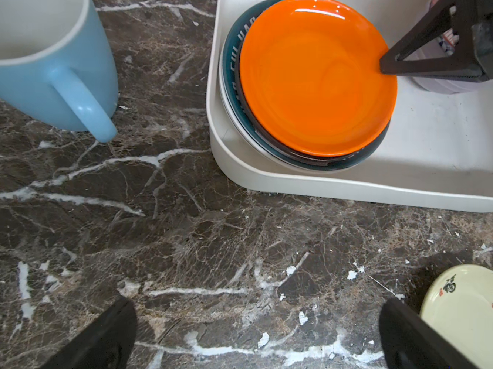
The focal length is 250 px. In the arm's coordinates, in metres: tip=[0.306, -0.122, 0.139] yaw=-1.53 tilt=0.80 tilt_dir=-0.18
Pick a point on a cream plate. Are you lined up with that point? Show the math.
Cream plate: pixel (475, 309)
Going straight down, the gripper lands at: (220, 285)
Offset right in the picture: about 0.273 m
Offset up in the picture: about -0.031 m
Picture right, in the arm's axes = (cos(yaw), sin(yaw)) = (cos(-1.53), sin(-1.53)) = (0.041, -0.999)
Picture up, in the arm's axes = (-sin(yaw), cos(yaw)) = (0.999, 0.041)
Move = offset right * picture right + offset up * picture up = 0.273 * (0.041, -0.999) + (-0.031) * (0.999, 0.041) = (-0.020, -0.274) m
Target = tip + move = (0.306, -0.122) + (-0.020, -0.274) = (0.286, -0.396) m
Distance to move = sqrt((-0.020)^2 + (-0.274)^2) = 0.275 m
Lined up (within 0.02 m)? 0.275 >= 0.02, so no
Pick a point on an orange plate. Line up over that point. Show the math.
Orange plate: pixel (320, 94)
Going straight down, the gripper lands at: (220, 285)
Offset right in the picture: about 0.085 m
Offset up in the picture: about 0.160 m
Picture right, in the arm's axes = (cos(yaw), sin(yaw)) = (cos(-1.53), sin(-1.53)) = (0.041, -0.999)
Picture up, in the arm's axes = (-sin(yaw), cos(yaw)) = (0.999, 0.041)
Move = offset right * picture right + offset up * picture up = 0.085 * (0.041, -0.999) + 0.160 * (0.999, 0.041) = (0.163, -0.078) m
Target = tip + move = (0.306, -0.122) + (0.163, -0.078) = (0.469, -0.200) m
Distance to move = sqrt(0.163^2 + (-0.078)^2) = 0.181 m
Lined up before the move (within 0.02 m)? 0.181 >= 0.02, so no
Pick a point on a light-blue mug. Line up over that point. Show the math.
Light-blue mug: pixel (2, 11)
Going straight down, the gripper lands at: (220, 285)
Offset right in the picture: about -0.157 m
Offset up in the picture: about 0.170 m
Picture right, in the arm's axes = (cos(yaw), sin(yaw)) = (cos(-1.53), sin(-1.53)) = (0.041, -0.999)
Picture up, in the arm's axes = (-sin(yaw), cos(yaw)) = (0.999, 0.041)
Move = offset right * picture right + offset up * picture up = -0.157 * (0.041, -0.999) + 0.170 * (0.999, 0.041) = (0.163, 0.164) m
Target = tip + move = (0.306, -0.122) + (0.163, 0.164) = (0.469, 0.042) m
Distance to move = sqrt(0.163^2 + 0.164^2) = 0.231 m
Lined up before the move (within 0.02 m)? 0.231 >= 0.02, so no
